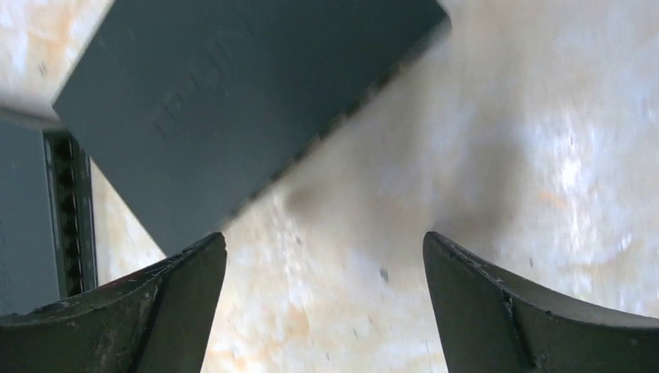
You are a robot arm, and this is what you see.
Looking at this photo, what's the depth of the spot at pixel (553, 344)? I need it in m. Approx. 0.062 m
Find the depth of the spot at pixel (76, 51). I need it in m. Approx. 0.194 m
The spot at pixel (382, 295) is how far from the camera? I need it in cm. Approx. 16.4 cm
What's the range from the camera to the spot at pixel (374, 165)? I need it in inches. Approx. 6.0 in
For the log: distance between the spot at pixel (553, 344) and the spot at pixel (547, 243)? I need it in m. Approx. 0.086 m
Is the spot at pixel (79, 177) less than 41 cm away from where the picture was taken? Yep
